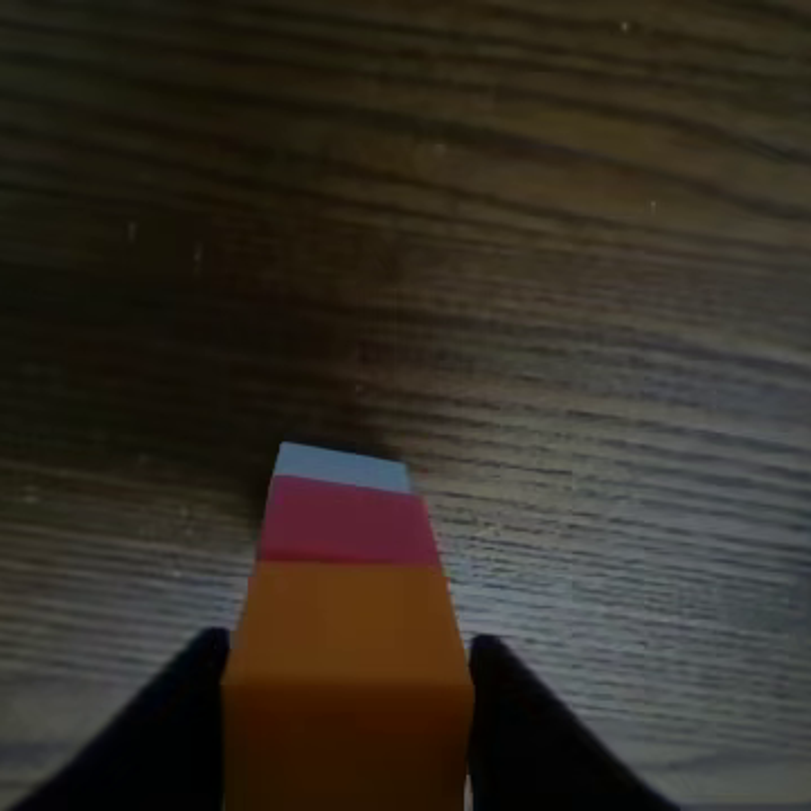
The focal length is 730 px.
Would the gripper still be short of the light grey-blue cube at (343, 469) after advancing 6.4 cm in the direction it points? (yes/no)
no
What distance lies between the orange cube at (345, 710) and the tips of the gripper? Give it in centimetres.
2 cm
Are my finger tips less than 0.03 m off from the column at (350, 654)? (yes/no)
yes
